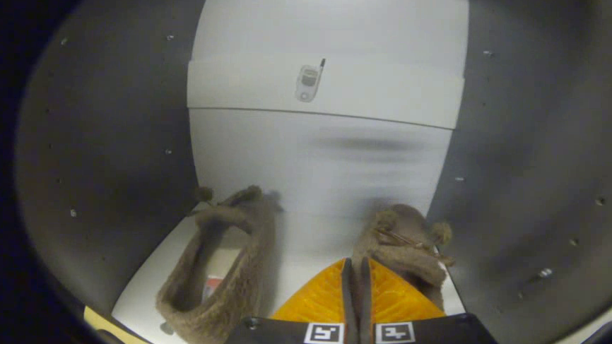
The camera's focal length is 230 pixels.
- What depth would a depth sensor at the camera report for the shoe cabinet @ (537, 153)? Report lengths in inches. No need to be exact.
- 4 inches
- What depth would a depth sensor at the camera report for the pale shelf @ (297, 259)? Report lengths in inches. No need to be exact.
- 9 inches
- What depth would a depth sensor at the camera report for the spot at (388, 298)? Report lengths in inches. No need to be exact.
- 3 inches
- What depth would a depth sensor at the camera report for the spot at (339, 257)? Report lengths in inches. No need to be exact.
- 10 inches
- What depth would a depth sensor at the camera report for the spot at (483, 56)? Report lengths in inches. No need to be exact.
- 6 inches
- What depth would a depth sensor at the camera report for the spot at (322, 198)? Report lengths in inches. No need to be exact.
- 12 inches
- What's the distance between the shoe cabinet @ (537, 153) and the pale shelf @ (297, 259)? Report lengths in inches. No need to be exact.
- 10 inches
